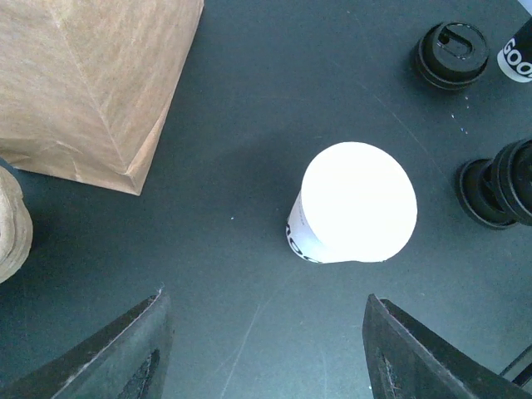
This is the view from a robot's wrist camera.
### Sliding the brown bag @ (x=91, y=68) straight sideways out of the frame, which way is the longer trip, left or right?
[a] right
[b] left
[a] right

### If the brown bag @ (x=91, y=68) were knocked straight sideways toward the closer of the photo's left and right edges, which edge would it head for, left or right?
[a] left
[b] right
[a] left

